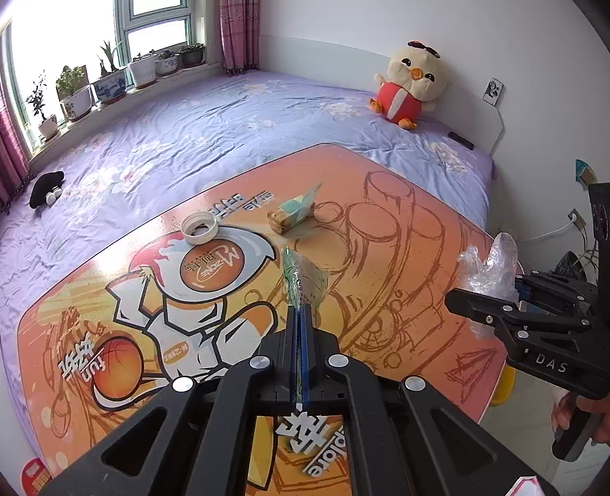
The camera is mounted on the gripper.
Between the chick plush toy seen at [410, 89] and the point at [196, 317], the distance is 1256 mm.
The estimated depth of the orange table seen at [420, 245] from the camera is 248 mm.
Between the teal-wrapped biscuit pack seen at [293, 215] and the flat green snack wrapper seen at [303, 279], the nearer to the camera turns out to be the flat green snack wrapper.
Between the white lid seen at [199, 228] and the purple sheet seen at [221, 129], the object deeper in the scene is the purple sheet.
